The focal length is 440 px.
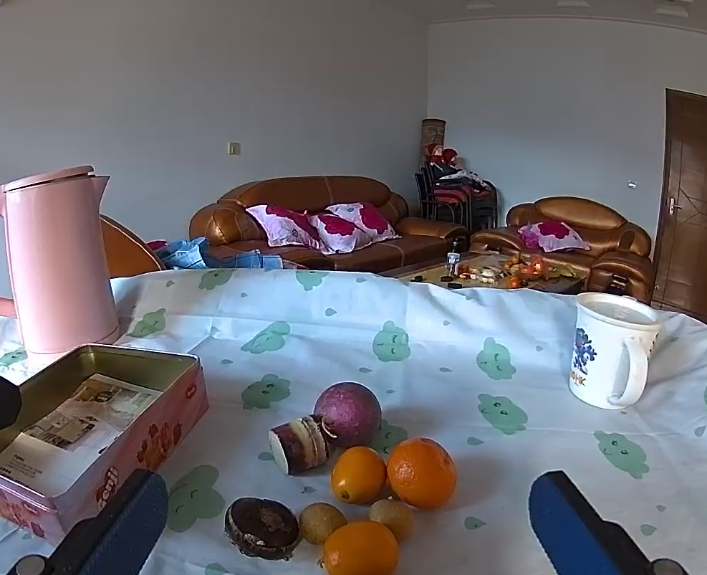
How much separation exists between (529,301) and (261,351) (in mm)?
332

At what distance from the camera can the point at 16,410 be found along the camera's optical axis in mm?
123

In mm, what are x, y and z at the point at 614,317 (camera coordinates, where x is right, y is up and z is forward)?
(265, -22, 390)

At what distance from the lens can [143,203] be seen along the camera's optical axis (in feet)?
8.38

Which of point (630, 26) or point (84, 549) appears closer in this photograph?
point (84, 549)

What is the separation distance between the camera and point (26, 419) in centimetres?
30.4

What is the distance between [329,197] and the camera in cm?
339.0

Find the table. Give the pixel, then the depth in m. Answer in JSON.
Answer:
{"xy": [700, 427], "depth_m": 0.305}

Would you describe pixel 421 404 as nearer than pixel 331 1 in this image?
Yes

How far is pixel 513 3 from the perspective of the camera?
11.398 ft

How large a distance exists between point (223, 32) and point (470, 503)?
10.909ft

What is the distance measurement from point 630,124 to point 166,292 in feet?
14.10

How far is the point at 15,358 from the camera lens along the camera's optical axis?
449 mm

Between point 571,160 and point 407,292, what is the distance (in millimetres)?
4060

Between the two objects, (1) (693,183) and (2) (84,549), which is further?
(1) (693,183)

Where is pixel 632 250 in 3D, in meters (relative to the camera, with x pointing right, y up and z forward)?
(2.316, 0.381, 3.145)

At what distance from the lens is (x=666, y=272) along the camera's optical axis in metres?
3.39

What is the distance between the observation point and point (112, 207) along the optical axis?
239.1 centimetres
